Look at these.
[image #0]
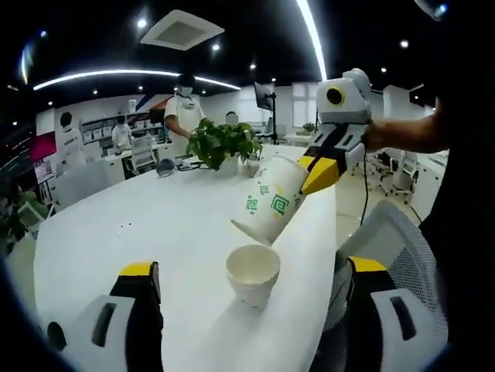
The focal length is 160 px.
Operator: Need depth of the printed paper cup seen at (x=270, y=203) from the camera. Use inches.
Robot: about 6.2in
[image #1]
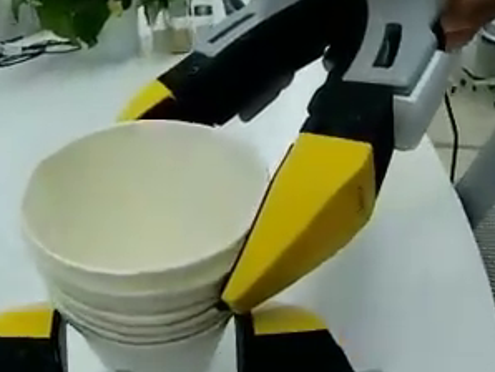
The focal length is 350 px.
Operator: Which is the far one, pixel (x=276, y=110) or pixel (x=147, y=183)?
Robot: pixel (x=276, y=110)
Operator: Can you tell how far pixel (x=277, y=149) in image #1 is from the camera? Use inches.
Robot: about 14.6in
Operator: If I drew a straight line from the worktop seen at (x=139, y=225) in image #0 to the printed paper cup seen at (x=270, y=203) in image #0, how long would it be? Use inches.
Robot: about 19.6in
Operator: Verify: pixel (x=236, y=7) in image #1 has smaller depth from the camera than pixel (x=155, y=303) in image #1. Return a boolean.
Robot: false
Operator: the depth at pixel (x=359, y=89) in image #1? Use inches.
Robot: about 4.1in
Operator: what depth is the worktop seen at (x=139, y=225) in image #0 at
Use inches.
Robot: about 17.4in
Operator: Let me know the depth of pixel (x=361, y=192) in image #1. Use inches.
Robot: about 3.8in
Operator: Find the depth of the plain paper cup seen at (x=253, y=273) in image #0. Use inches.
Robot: about 8.2in
